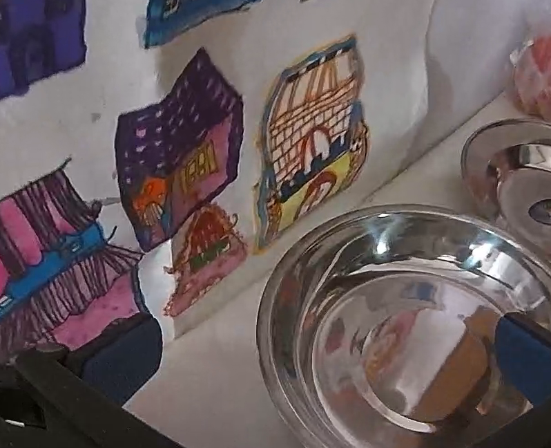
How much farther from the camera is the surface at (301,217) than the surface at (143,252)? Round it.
7 centimetres
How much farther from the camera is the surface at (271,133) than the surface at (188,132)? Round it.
4 centimetres
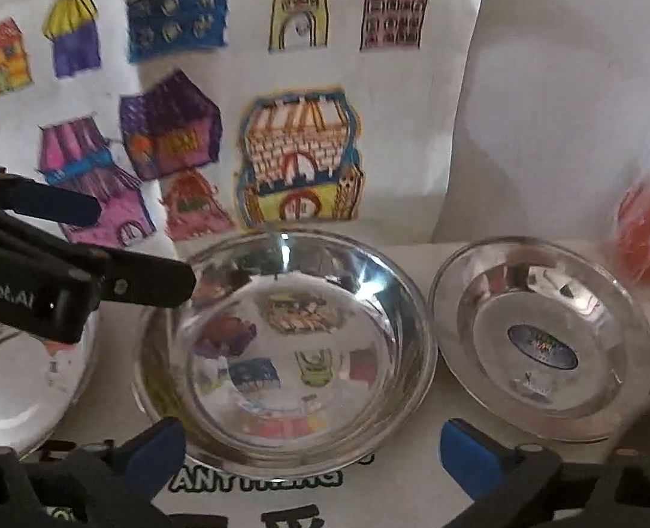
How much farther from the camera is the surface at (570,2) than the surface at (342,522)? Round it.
3 centimetres
